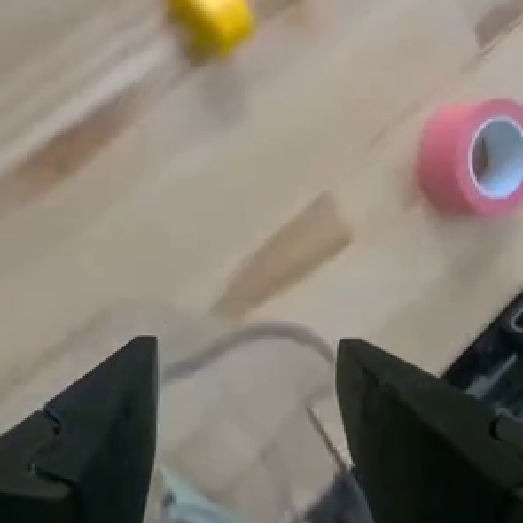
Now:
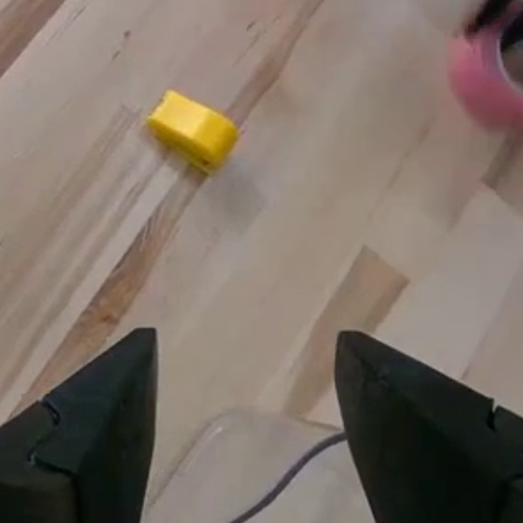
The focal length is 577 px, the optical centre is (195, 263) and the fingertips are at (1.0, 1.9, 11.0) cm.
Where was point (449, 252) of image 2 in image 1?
[395, 232]
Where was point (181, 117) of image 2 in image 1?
out of view
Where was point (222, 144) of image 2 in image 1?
[235, 34]
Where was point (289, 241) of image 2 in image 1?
[260, 160]
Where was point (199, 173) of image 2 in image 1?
[197, 57]
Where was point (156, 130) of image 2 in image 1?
out of view
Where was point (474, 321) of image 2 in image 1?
[394, 299]
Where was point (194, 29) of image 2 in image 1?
out of view
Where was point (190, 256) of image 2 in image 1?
[162, 134]
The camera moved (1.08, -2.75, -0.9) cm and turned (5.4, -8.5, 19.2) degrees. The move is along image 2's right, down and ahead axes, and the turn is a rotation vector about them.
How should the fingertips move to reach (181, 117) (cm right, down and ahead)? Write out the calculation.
In image 1: out of view, so can't triangulate
Depth ~ 24.8 cm
Right of the camera = (x - centre x) * depth / focal length = (181 - 195) * 24.8 / 577 = -0.6 cm
Down from the camera = (y - centre y) * depth / focal length = (117 - 263) * 24.8 / 577 = -6.3 cm
Offset = (right, down, depth) - fingertips = (-0.6, -6.3, 24.8) - (1.0, 1.9, 11.0) = (-1.6, -8.2, 13.8) cm
Would the fingertips close on that exact spot? no
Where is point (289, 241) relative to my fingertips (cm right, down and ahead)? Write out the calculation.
In image 1: (260, 160)
Lens distortion: small
With the camera's turn undone = (260, 160) rotated by (-5.4, 8.5, -19.2) degrees = (316, 183)
Parallax in y = 183 - 241 = -58 px
Pixels from centre = 183 - 263 = -80 px
Depth = (focal length * move down - pixels from centre * move ahead) / parallax = (577 * (-2.75) - (-80) * (-0.9)) / (-58) = (-1586.75 - 72) / (-58) = -1658.75 / (-58) = 28.6 cm
Right of the camera = (x - centre x) * depth / focal length = (289 - 195) * 28.6 / 577 = 4.7 cm
Down from the camera = (y - centre y) * depth / focal length = (241 - 263) * 28.6 / 577 = -1.1 cm
Offset = (right, down, depth) - fingertips = (4.7, -1.1, 28.6) - (1.0, 1.9, 11.0) = (3.7, -3.0, 17.6) cm
Would the fingertips close on that exact spot? no
